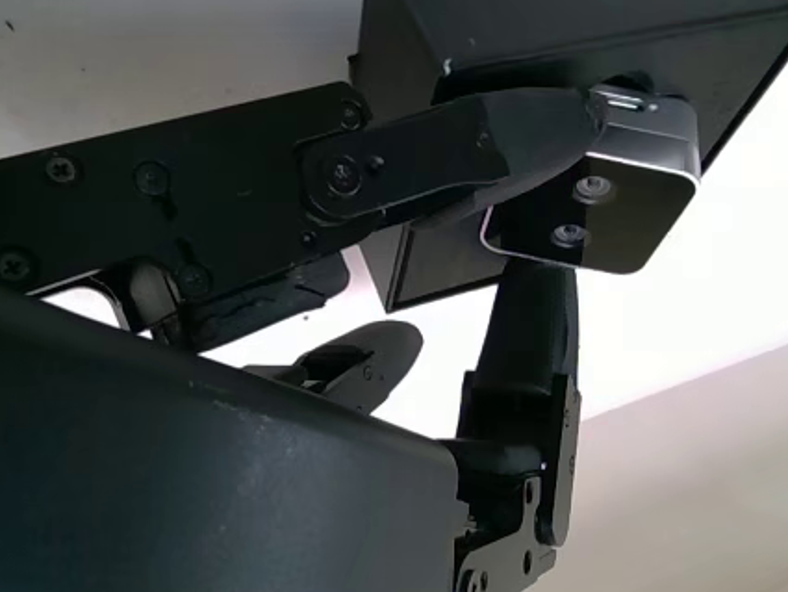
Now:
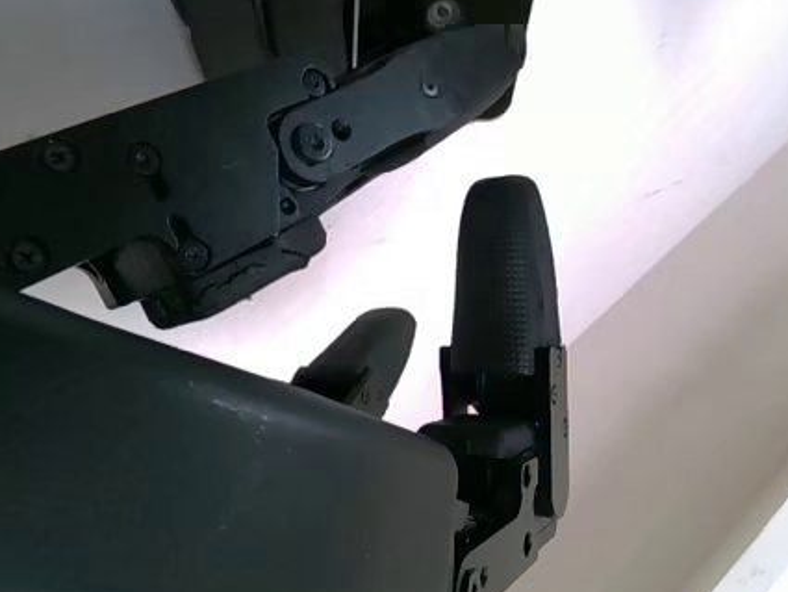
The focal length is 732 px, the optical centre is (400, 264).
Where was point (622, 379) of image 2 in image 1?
[619, 466]
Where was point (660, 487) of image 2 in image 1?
[616, 583]
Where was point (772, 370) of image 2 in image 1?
[768, 515]
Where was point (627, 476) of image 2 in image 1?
[588, 559]
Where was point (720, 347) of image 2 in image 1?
[725, 473]
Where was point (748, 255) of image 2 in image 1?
out of view
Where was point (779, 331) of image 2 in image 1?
out of view
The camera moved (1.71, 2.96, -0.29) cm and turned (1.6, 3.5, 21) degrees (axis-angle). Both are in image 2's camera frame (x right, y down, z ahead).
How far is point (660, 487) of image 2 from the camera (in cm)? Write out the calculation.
In image 1: (616, 583)
Lens distortion: small
With the camera's turn undone = (616, 583) rotated by (-1.6, -3.5, -21) degrees = (673, 510)
Disparity in y = 510 - 487 = 23 px
Pixels from centre = 510 - 264 = 246 px
Depth = (focal length * move down - pixels from centre * move ahead) / disparity = (732 * 2.96 - 246 * (-0.29)) / 23 = (2166.72 - (-71.34)) / 23 = 2238.06 / 23 = 97.3 cm
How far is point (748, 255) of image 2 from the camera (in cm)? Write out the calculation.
In image 1: out of view, so can't triangulate
Depth by eye ~ 110.4 cm
